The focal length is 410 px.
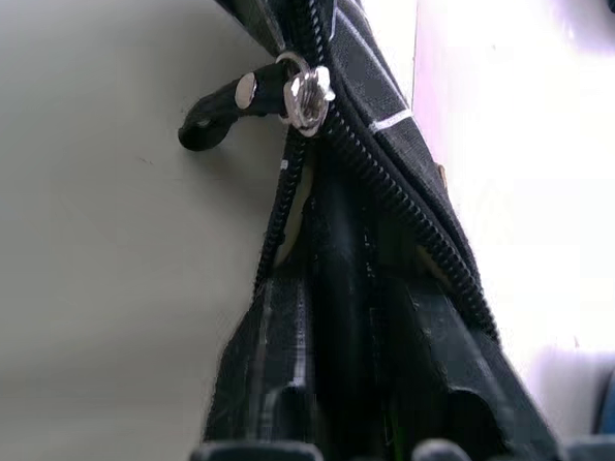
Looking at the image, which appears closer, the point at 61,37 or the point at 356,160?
the point at 356,160

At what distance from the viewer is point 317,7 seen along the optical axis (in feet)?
0.228

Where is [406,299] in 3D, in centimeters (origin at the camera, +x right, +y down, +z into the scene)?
(1.7, 1.2, 6.9)

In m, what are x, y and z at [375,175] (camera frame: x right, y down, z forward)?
(0.012, -0.010, 0.070)

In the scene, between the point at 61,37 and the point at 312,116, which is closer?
the point at 312,116

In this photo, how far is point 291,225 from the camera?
0.083 m

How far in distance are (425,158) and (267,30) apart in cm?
3.9

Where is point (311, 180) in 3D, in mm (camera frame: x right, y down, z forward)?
(1, -10, 81)

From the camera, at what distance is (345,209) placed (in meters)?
0.079

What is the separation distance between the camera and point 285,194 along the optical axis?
79 mm

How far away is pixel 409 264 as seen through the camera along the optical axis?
0.078m

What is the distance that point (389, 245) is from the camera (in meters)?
0.079

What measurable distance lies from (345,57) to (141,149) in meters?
0.078

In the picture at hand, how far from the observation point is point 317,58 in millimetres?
70

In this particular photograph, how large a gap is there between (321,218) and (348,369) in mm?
28

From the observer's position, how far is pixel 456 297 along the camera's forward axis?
0.071 meters

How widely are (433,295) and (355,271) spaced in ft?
0.048

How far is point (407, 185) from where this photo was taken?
72mm
